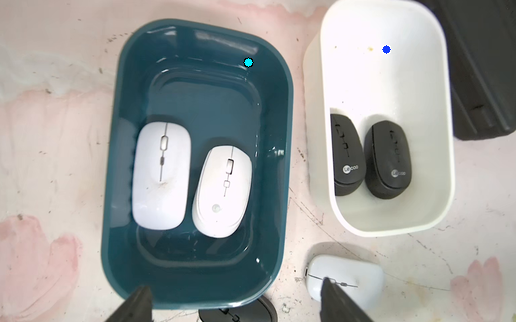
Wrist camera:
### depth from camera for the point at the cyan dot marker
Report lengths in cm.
approximately 25 centimetres

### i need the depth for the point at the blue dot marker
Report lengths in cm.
approximately 34 centimetres

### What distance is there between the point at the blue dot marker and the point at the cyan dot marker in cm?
approximately 21 centimetres

